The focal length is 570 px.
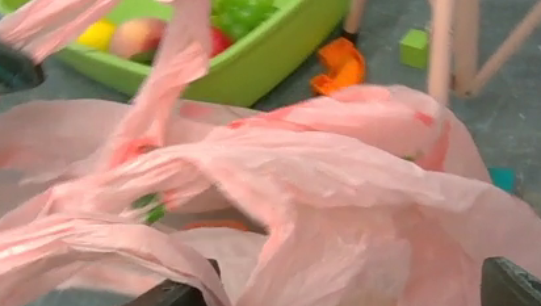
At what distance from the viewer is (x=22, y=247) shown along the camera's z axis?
0.463 ft

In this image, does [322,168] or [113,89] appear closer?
[322,168]

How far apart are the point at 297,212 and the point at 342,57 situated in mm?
406

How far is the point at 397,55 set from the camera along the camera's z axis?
560 mm

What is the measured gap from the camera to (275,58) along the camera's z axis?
51.3 centimetres

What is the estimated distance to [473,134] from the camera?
46.4 centimetres

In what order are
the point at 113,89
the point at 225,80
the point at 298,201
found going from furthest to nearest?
the point at 113,89 > the point at 225,80 > the point at 298,201

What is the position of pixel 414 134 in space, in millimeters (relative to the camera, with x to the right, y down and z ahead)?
(56, -7, 215)

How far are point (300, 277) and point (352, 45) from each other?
448mm

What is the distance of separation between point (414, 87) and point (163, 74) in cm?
33.8

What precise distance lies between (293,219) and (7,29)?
0.15 m

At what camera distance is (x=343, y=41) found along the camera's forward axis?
0.56 m

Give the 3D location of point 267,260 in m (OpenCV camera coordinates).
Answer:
(-0.001, 0.030, 0.156)

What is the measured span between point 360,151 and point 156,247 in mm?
75

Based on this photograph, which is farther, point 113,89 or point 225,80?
point 113,89

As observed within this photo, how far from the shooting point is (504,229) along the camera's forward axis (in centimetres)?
20.2

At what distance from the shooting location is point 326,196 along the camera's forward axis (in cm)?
17.1

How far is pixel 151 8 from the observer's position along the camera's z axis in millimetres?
716

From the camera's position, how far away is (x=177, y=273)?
13.1 centimetres

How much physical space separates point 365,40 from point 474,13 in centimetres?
18.4

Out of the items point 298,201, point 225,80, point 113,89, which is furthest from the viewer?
point 113,89

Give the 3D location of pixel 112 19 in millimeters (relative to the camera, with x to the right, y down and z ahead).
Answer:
(-182, -156, 721)
